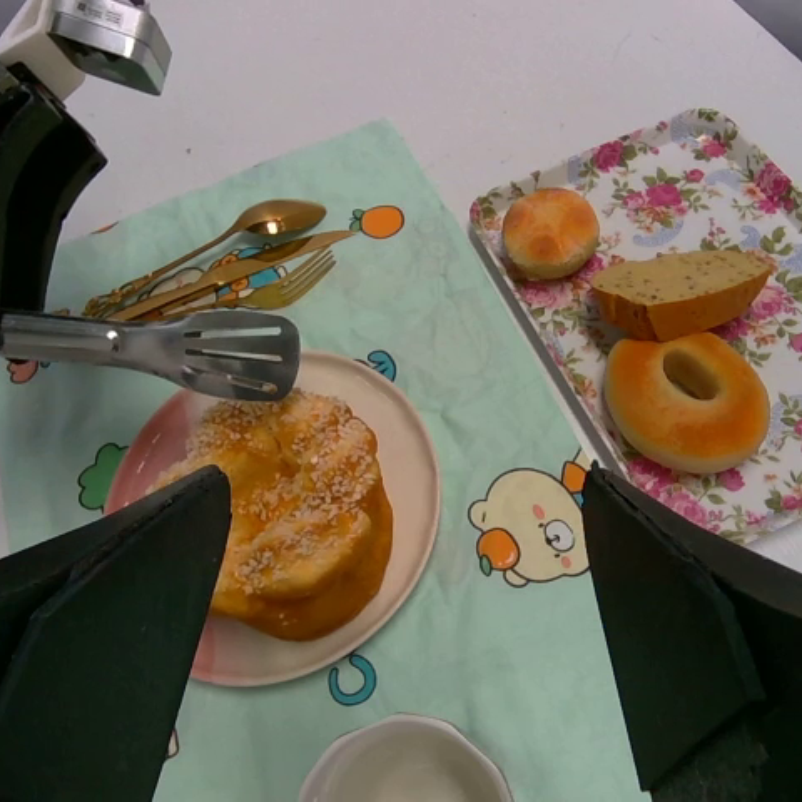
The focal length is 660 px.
which way does the small round bun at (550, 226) need to move to get to the bread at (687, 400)? left or right?
right
If the fingers spread to 20 centimeters, is the bread narrow enough for them?
Yes.
Is the small round bun too wide to go between the gripper's fingers at their full opening of 14 centimeters?
No.
